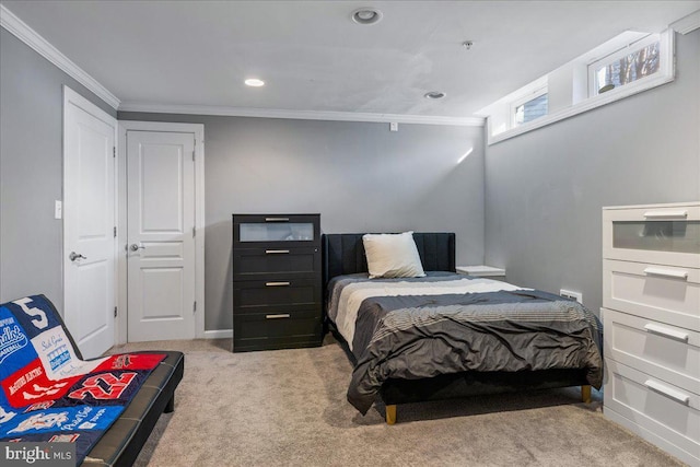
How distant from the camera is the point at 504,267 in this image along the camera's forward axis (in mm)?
4125

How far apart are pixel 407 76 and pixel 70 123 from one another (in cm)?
260

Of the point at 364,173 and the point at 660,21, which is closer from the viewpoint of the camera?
the point at 660,21

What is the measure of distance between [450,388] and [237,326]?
2072 mm

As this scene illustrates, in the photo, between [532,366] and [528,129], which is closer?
[532,366]

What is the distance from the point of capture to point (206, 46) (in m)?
2.56

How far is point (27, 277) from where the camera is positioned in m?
2.36

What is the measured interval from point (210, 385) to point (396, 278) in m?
1.80

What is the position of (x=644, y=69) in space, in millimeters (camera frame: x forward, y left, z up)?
(2637, -2020, 1124)

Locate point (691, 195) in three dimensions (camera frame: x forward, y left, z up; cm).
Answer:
(221, -196, 22)

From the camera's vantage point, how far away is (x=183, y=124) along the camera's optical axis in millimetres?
3873

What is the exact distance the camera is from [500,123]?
4.28 metres

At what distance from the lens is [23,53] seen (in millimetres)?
2344

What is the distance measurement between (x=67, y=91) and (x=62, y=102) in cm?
11

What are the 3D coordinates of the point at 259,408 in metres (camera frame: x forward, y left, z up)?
(2.43, 0.57, -1.10)

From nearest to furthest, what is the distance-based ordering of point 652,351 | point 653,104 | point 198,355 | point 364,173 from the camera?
1. point 652,351
2. point 653,104
3. point 198,355
4. point 364,173

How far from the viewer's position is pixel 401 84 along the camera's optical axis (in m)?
3.33

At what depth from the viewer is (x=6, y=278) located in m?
2.15

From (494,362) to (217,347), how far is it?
8.55 feet

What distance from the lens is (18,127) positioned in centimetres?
227

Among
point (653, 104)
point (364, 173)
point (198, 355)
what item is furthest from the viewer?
point (364, 173)

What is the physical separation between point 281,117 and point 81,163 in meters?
1.87

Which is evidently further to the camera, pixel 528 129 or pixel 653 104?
pixel 528 129
